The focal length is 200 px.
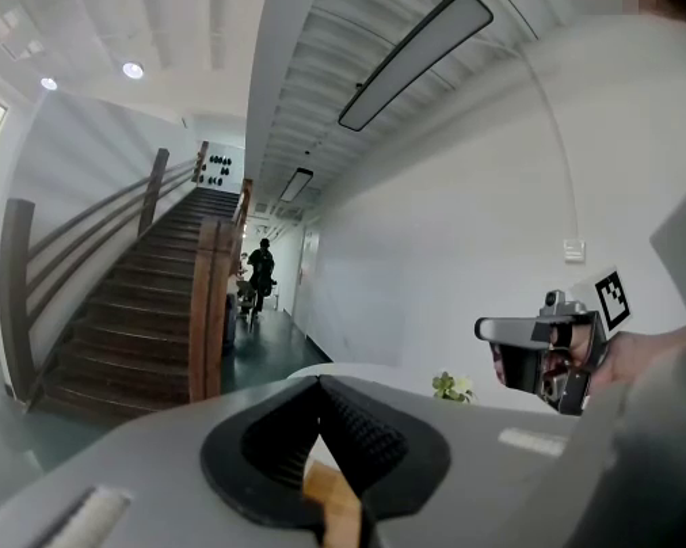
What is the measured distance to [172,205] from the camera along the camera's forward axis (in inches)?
116.92

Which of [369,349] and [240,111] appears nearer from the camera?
[369,349]

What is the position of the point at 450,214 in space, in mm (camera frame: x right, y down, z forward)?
(702, -380, 1242)

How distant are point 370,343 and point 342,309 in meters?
0.659

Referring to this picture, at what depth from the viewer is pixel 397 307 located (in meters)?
1.584

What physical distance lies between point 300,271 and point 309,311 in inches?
42.22

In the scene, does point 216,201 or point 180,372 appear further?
point 216,201

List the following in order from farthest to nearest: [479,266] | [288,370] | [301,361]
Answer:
1. [301,361]
2. [288,370]
3. [479,266]

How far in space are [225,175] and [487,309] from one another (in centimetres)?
736.6

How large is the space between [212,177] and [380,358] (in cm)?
707.0

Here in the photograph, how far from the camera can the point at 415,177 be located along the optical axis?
154.5 centimetres

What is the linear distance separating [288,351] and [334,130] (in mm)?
2793

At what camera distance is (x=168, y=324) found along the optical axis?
1.337 metres

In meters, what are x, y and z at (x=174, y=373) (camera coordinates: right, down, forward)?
(-1.151, 0.698, 1.052)

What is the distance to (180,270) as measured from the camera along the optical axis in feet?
6.074

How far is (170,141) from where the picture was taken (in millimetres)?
2287

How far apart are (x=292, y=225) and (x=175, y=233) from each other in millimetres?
2871

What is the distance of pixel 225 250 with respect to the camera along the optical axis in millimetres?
861

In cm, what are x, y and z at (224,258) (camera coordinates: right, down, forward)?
(-55.3, -7.5, 86.2)

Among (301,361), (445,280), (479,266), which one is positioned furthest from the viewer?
(301,361)

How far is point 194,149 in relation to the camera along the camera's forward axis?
11.569 feet

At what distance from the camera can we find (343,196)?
2.731 m

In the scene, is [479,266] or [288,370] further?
[288,370]
